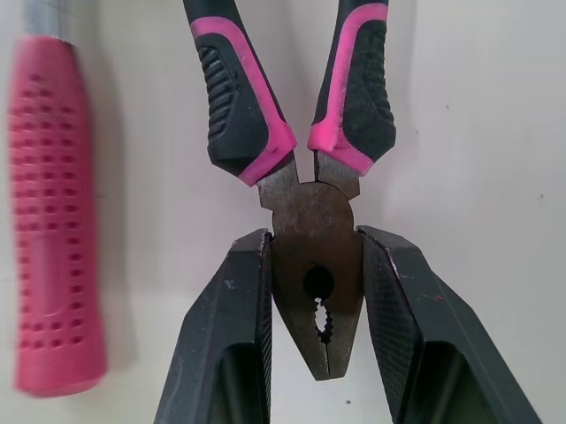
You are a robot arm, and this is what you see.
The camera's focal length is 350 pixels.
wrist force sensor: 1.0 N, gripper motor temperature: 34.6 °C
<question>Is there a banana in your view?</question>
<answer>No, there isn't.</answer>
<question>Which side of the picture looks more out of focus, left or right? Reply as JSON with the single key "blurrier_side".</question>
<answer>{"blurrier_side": "left"}</answer>
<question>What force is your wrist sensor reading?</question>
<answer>1.0 N</answer>
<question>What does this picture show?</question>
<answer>A pair of pliers with pink and black handles sits between two dark gripper fingers over a pale surface, with a blurry pink-handled object to the left.</answer>
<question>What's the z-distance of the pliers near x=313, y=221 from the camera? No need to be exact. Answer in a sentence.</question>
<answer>The pliers near x=313, y=221 sit about 9 centimeters away.</answer>
